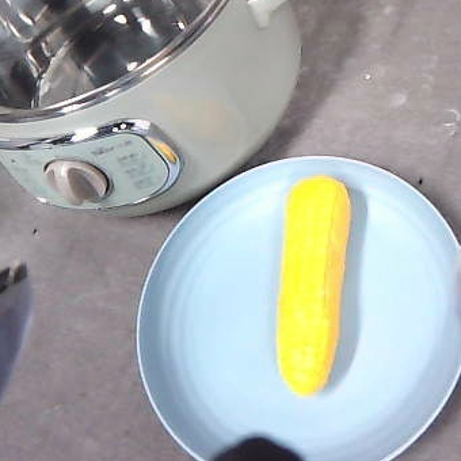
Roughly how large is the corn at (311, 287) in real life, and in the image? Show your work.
Real size: about 12.9 cm
Edges: (302, 395), (321, 176)
Size in pixels = sqrt((321 - 302)^2 + (395 - 176)^2) = 220 px
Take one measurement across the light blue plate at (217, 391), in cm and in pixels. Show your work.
Real size: about 17.5 cm
Edges: (279, 442), (337, 159)
Size in pixels = sqrt((337 - 279)^2 + (442 - 159)^2) = 289 px
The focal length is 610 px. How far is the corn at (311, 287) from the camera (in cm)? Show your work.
Depth = focal length * real size / size in pixels = 610 * 12.9 / 220 = 35.8 cm
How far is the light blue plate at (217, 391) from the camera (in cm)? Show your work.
Depth = focal length * real size / size in pixels = 610 * 17.5 / 289 = 36.9 cm
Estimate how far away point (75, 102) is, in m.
0.352
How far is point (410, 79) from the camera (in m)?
0.454
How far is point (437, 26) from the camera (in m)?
0.474
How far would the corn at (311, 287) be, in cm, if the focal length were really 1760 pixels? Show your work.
Depth = focal length * real size / size in pixels = 1760 * 12.9 / 220 = 103.2 cm
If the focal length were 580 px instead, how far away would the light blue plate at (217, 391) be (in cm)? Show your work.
Depth = focal length * real size / size in pixels = 580 * 17.5 / 289 = 35.1 cm
